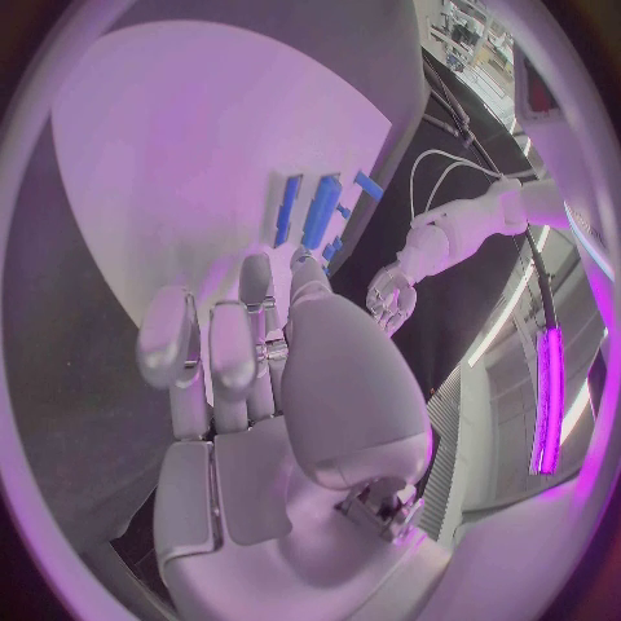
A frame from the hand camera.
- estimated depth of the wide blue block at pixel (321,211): 15.7 cm
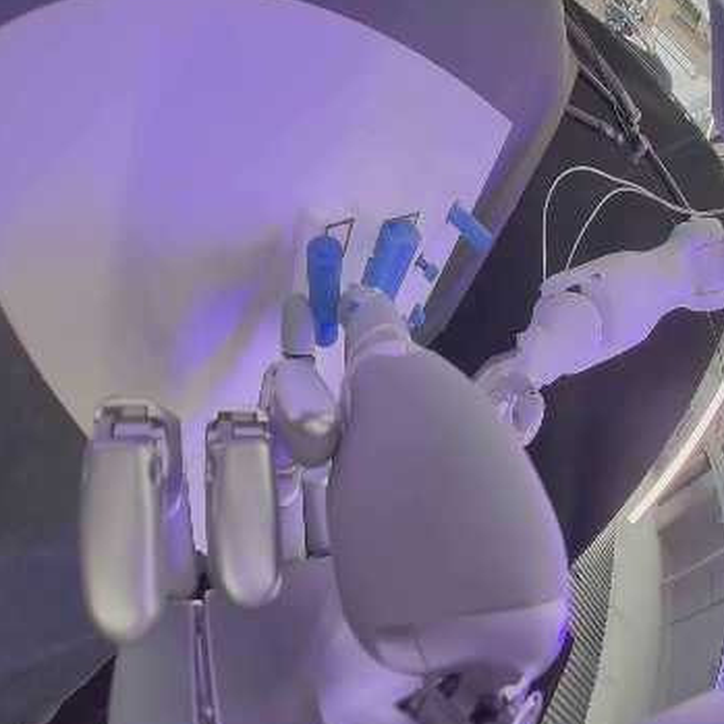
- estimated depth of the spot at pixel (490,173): 30.5 cm
